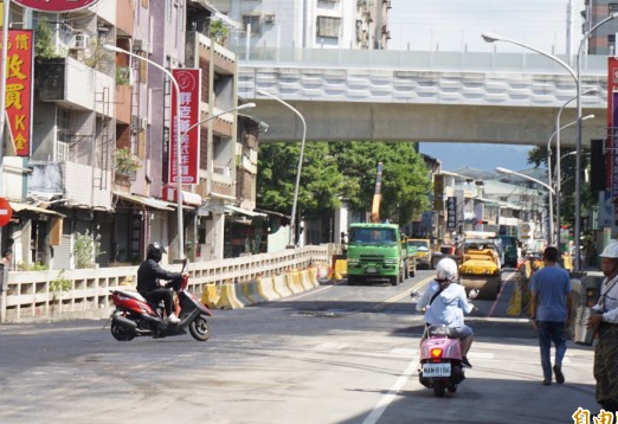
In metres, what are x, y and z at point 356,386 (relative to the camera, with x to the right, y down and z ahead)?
(0.60, 2.17, 17.97)

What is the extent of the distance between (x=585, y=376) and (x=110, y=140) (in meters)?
34.7

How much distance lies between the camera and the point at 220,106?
239 ft

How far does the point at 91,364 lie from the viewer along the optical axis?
20.2 metres

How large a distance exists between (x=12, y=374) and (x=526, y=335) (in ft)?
56.4

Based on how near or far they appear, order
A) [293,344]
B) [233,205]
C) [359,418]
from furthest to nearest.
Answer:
[233,205] → [293,344] → [359,418]

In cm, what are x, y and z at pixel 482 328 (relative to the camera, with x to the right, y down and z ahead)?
(434, 292, 3617)

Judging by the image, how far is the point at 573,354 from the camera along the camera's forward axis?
86.4 ft

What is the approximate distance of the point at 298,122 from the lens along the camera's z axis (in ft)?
204

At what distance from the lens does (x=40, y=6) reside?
3950cm

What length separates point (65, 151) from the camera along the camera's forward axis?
166 feet

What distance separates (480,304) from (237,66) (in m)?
20.4

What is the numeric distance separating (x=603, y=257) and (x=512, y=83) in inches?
1721

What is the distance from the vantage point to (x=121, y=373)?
1862 centimetres

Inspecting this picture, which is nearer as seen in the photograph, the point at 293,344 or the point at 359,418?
the point at 359,418

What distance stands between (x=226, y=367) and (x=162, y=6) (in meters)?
43.8

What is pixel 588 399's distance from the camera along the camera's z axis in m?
17.2

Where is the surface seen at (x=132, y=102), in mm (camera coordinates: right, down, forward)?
(-7006, -4335, 57257)

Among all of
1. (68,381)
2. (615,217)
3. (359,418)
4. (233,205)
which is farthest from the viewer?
(233,205)

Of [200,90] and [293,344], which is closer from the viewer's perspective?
[293,344]

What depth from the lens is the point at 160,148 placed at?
62796 millimetres

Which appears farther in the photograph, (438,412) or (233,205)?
(233,205)

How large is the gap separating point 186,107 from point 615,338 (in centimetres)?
4803
